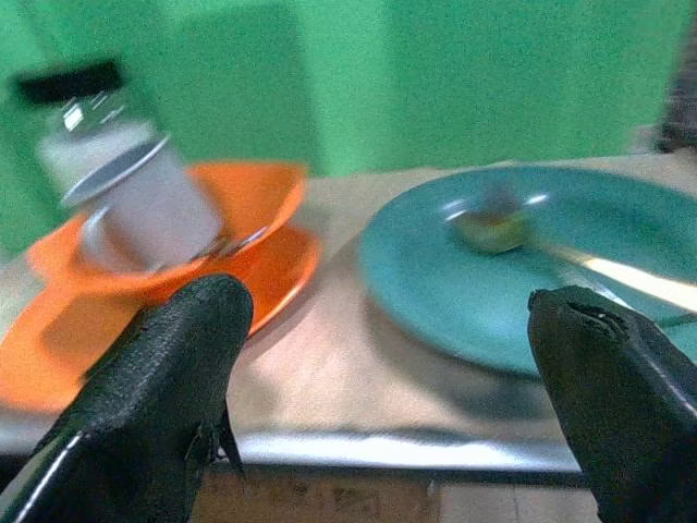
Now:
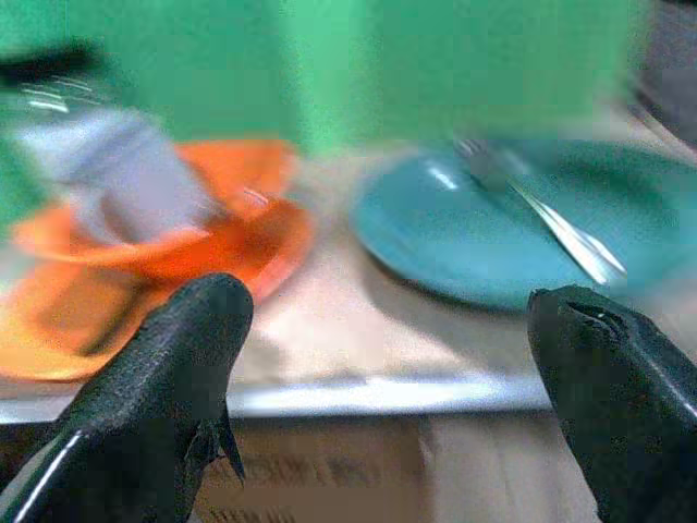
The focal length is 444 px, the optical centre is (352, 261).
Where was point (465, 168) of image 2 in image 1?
[481, 204]
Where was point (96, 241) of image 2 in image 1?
[104, 265]
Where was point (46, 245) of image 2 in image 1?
[54, 268]
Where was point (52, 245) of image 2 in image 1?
[60, 268]
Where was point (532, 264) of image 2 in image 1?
hidden
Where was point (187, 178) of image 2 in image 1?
[196, 202]
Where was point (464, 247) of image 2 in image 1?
[471, 291]
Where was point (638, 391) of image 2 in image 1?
on the gripper
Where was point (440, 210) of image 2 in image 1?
[451, 248]
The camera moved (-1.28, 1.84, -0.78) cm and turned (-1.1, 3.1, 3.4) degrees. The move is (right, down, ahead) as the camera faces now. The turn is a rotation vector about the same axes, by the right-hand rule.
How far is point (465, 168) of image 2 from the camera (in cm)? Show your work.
Same point in image 1: (481, 204)
Lens distortion: small
With the camera's turn undone = (481, 204) rotated by (1.1, -3.1, -3.4) degrees = (452, 189)
Parallax in y = 189 - 168 = 21 px
Pixels from centre = 189 - 261 = -72 px
Depth = (focal length · move down - pixels from centre · move ahead) / parallax = (444 · 1.84 - (-72) · (-0.78)) / 21 = (816.96 - 56.16) / 21 = 760.8 / 21 = 36.2 cm
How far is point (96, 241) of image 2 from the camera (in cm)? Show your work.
Same point in image 1: (104, 265)
Lens distortion: small
With the camera's turn undone = (104, 265) rotated by (1.1, -3.1, -3.4) degrees = (72, 272)
Parallax in y = 272 - 241 = 31 px
Pixels from centre = 272 - 261 = 11 px
Depth = (focal length · move down - pixels from centre · move ahead) / parallax = (444 · 1.84 - 11 · (-0.78)) / 31 = (816.96 - (-8.58)) / 31 = 825.54 / 31 = 26.6 cm
